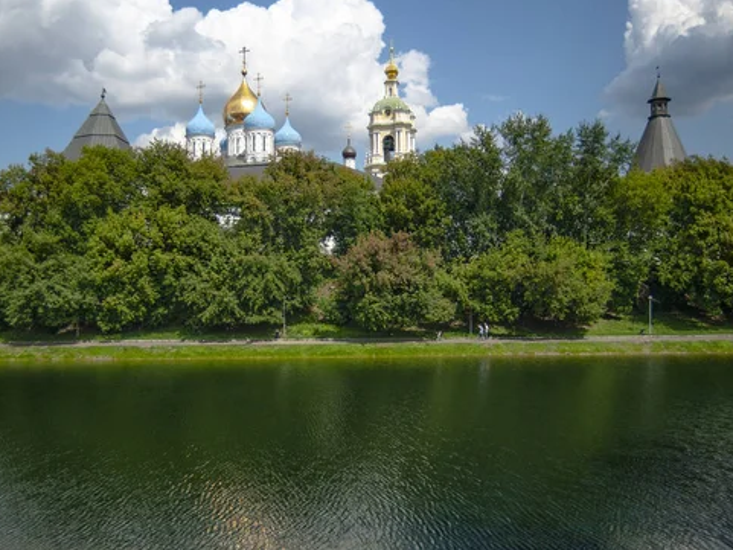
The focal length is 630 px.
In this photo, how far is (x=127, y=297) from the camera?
37142 millimetres

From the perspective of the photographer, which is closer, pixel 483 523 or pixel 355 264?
pixel 483 523

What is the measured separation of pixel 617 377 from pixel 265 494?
65.6 feet

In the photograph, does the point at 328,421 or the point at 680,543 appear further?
the point at 328,421

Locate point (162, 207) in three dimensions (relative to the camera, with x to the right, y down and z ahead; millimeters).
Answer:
(-12650, -4156, 38814)

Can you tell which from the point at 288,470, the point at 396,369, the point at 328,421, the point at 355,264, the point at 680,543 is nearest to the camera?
the point at 680,543

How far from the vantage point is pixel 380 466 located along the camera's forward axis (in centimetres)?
1775

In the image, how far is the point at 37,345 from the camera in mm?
37875

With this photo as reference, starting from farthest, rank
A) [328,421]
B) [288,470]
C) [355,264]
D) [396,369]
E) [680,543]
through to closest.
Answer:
[355,264] > [396,369] > [328,421] > [288,470] > [680,543]

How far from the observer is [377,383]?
28.5 m

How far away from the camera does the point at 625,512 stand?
14.8 m

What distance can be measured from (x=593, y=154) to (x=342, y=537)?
119ft

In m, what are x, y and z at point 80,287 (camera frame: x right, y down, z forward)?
(-17.32, 0.73, 37.70)

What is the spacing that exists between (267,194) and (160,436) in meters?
22.2

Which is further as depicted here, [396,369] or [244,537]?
[396,369]

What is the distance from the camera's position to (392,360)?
34.9 meters

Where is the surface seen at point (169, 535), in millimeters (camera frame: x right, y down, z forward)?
(-4234, 5609, 13467)

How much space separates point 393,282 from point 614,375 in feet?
42.4

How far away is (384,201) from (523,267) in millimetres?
10455

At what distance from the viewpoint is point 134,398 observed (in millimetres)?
25894

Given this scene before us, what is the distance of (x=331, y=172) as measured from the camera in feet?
139

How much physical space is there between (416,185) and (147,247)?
1769 centimetres

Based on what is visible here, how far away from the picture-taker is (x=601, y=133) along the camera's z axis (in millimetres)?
42673
